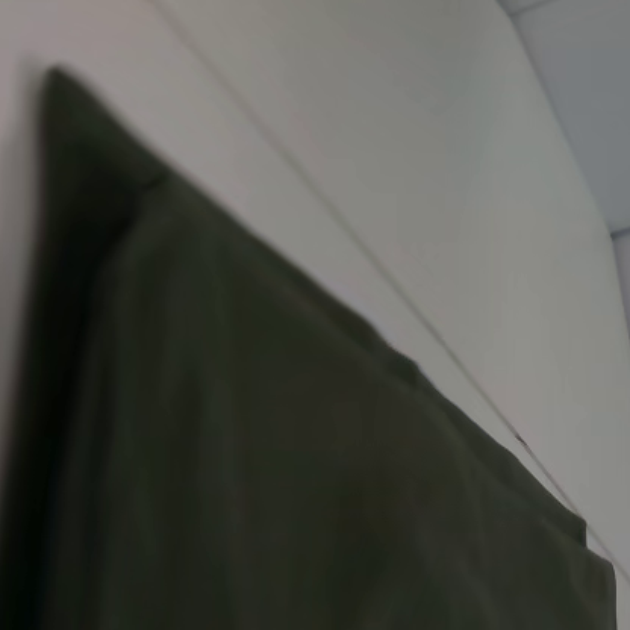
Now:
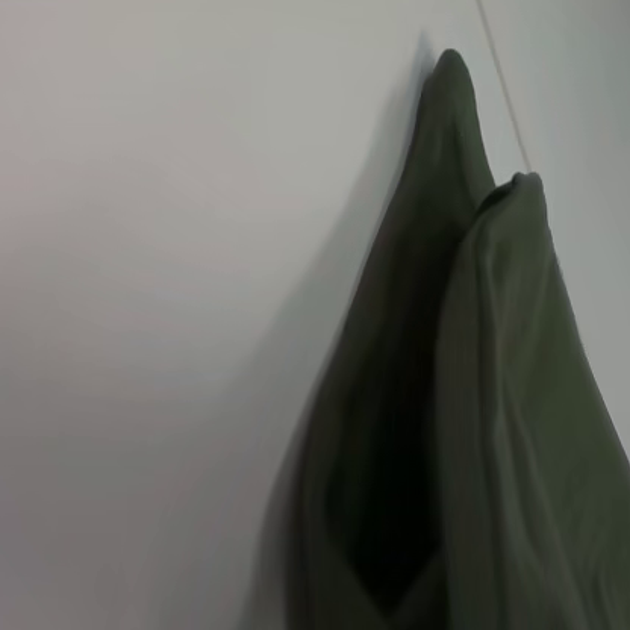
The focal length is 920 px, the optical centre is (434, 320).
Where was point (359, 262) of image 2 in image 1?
[21, 272]
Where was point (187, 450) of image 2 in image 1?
out of view
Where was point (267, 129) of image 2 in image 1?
out of view
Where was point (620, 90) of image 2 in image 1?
out of view
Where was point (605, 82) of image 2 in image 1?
out of view
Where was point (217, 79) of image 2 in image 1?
out of view
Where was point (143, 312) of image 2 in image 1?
out of view
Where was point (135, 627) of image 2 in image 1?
out of view
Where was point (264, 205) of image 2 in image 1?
out of view
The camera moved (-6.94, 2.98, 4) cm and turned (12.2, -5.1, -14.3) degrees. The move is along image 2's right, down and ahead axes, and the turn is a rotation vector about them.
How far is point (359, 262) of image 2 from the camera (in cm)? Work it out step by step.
Same point in image 1: (21, 272)
Lens distortion: small
Without the rotation = (21, 272) rotated by (-12.2, 5.1, 14.3) degrees = (115, 378)
Disparity in x = 115 − 359 = -244 px
Pixels from centre = 115 − 434 = -319 px
Depth = (focal length × move right − pixels from centre × move ahead) / disparity = (920 × (-6.94) − (-319) × 4) / (-244) = (-6384.8 − (-1276)) / (-244) = -5108.8 / (-244) = 20.9 cm
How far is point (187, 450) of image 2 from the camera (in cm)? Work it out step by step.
Same point in image 1: out of view, so can't triangulate
Depth by eye ≈ 14.9 cm
